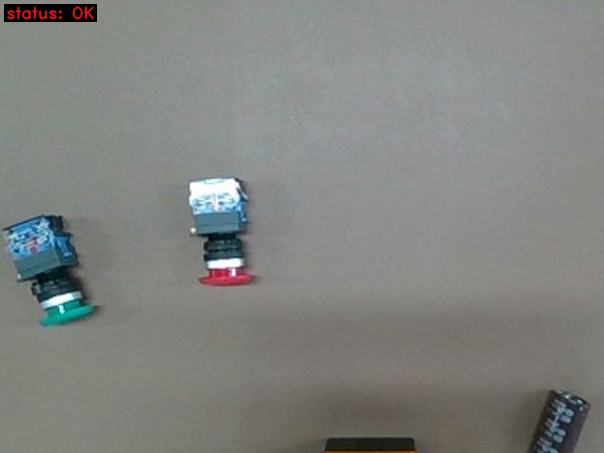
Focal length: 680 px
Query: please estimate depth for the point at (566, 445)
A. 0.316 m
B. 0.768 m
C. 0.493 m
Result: C
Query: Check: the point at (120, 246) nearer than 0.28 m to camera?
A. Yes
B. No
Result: B
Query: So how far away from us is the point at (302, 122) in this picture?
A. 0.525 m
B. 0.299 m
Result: A
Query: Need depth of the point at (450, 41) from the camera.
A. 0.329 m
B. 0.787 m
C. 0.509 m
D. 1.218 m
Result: C
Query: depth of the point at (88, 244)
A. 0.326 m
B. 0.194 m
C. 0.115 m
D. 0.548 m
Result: D
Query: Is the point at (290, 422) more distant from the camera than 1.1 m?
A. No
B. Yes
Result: A
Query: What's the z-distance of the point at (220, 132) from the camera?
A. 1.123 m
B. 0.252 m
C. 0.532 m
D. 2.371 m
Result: C
